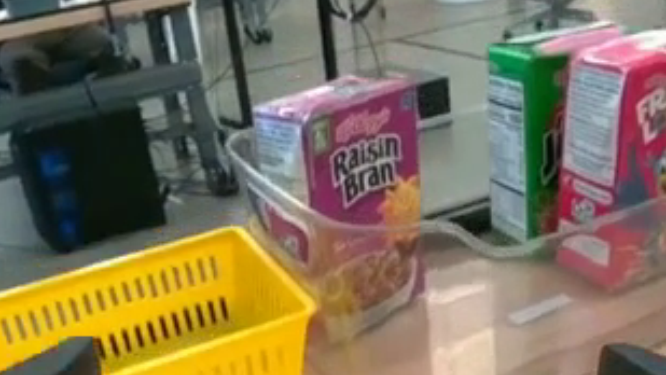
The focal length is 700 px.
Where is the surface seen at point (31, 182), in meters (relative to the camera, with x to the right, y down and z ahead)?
(-1.111, -0.020, 2.511)

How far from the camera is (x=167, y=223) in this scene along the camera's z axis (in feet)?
9.152

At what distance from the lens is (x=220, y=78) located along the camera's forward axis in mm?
3821

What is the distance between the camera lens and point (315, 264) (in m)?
0.291

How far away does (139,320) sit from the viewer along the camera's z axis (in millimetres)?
369

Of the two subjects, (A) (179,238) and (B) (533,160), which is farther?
(A) (179,238)

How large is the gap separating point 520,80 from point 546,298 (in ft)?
0.442

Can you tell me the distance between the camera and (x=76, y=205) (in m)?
2.583

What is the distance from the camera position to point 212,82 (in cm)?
381.3

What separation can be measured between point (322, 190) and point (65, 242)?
8.205 feet

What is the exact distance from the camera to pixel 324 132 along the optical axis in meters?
0.322

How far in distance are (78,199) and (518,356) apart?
2.503 meters

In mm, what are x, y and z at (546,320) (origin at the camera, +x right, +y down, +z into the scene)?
(91, 57, 302)

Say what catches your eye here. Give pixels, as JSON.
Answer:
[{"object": "clear bin", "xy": [544, 320]}, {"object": "yellow bin", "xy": [141, 348]}]

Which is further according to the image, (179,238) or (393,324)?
(179,238)

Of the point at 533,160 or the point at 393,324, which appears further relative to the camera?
the point at 533,160

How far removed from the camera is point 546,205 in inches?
15.89

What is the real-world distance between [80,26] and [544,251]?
2826 millimetres
